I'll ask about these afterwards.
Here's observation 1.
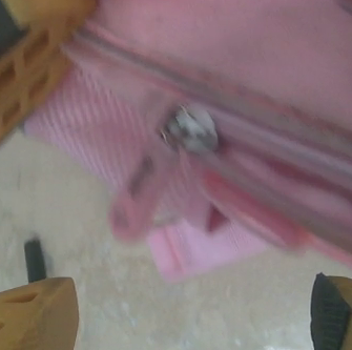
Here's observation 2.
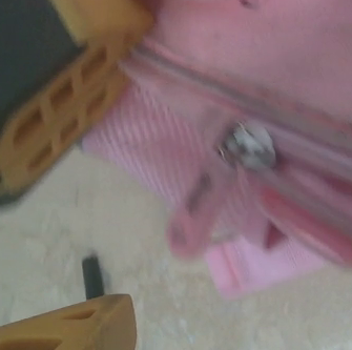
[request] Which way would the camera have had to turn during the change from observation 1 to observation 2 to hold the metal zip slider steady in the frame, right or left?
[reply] right
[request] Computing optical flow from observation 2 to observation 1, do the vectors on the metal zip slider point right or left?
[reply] left
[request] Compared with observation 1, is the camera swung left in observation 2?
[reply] yes
